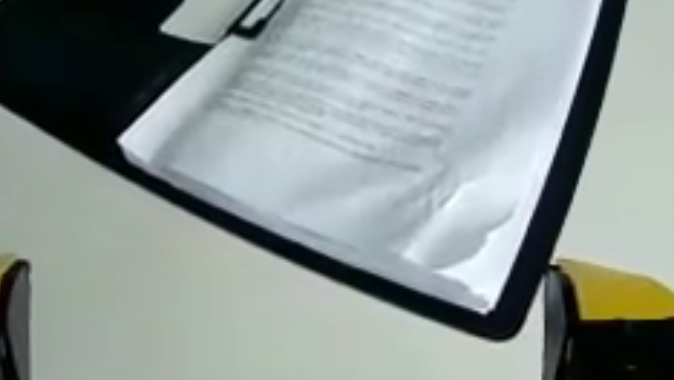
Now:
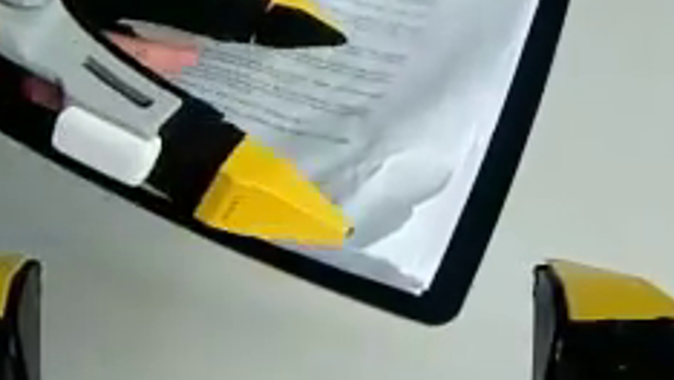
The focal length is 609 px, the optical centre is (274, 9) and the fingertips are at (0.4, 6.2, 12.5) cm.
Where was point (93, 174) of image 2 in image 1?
[153, 183]
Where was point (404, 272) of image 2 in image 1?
[474, 292]
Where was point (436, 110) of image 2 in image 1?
[501, 144]
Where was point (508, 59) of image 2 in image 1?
[563, 97]
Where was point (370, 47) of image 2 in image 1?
[436, 80]
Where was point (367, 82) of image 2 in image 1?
[435, 113]
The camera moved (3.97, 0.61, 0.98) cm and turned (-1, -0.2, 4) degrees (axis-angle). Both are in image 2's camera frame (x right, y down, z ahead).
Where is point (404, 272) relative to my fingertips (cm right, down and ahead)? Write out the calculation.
In image 1: (474, 292)
Lens distortion: too large to triangulate
Depth by eye ≈ 20.7 cm
Right of the camera ≈ 4.8 cm
Down from the camera ≈ 9.7 cm
From the fingertips = (right, down, depth) − fingertips = (4.8, 9.7, 20.7) − (0.4, 6.2, 12.5) = (4.4, 3.5, 8.2) cm
Would closing now pinch that exact spot? no
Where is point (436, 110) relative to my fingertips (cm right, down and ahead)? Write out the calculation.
In image 1: (501, 144)
Lens distortion: too large to triangulate
Depth by eye ≈ 25.6 cm
Right of the camera ≈ 7.0 cm
Down from the camera ≈ 4.4 cm
From the fingertips = (right, down, depth) − fingertips = (7.0, 4.4, 25.6) − (0.4, 6.2, 12.5) = (6.6, -1.8, 13.1) cm
Would closing now pinch that exact spot? no
